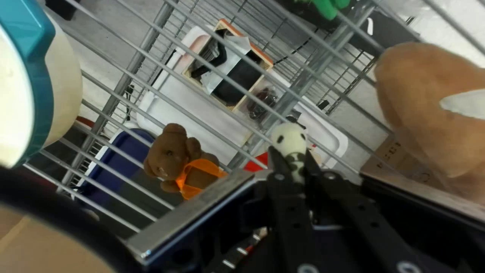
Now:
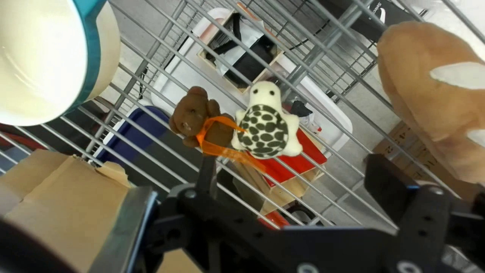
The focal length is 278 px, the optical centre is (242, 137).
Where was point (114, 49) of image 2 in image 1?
[73, 85]
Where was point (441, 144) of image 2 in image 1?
[457, 181]
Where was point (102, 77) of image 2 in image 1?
[61, 119]
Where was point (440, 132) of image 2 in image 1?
[457, 168]
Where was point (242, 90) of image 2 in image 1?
[231, 108]
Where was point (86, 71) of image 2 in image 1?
[34, 120]
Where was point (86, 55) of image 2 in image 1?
[32, 101]
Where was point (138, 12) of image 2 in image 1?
[121, 31]
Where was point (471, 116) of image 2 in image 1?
out of view
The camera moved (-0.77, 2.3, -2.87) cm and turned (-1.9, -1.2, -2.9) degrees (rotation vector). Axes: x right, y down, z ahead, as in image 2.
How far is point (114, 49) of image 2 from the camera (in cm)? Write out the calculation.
Same point in image 1: (73, 85)
Lens distortion: small
With the camera's turn undone = (73, 85) rotated by (1.9, 1.2, 2.9) degrees = (83, 68)
Disparity in x = 83 - 114 = -31 px
Pixels from centre = 83 - 242 = -159 px
Depth = (focal length * move right - pixels from centre * move ahead) / disparity = (278 * (-0.77) - (-159) * (-2.87)) / (-31) = (-214.06 - 456.33) / (-31) = -670.39 / (-31) = 21.6 cm
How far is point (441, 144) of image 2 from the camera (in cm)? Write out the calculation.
Same point in image 1: (457, 181)
Lens distortion: small
With the camera's turn undone = (457, 181) rotated by (1.9, 1.2, 2.9) degrees = (463, 183)
Disparity in y = 183 - 144 = 39 px
Pixels from centre = 183 - 137 = 46 px
Depth = (focal length * move down - pixels from centre * move ahead) / disparity = (278 * 2.3 - 46 * (-2.87)) / 39 = (639.4 - (-132.02)) / 39 = 771.42 / 39 = 19.8 cm
